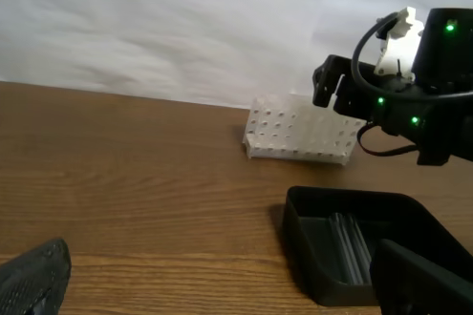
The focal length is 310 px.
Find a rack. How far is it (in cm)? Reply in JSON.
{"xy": [298, 136], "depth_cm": 50.2}
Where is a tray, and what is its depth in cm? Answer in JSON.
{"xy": [354, 198], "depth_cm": 38.6}
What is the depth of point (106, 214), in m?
0.34
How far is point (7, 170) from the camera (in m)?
0.37
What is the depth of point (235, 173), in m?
0.46
